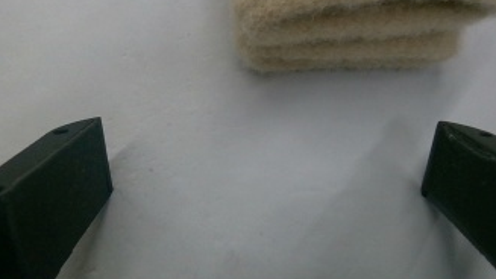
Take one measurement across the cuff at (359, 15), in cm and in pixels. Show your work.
True span ≈ 6.9 cm
Edges: (234, 15), (489, 15)
Span in pixels = 489 - 234 = 255 px
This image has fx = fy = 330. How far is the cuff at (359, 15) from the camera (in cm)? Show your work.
Depth = focal length × true span / span in pixels = 330 × 6.9 / 255 = 8.9 cm
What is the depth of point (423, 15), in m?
0.089
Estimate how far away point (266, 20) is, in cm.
8.6
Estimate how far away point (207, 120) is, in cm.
10.6
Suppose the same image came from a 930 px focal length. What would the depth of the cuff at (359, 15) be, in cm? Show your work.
Depth = focal length × true span / span in pixels = 930 × 6.9 / 255 = 25.2 cm
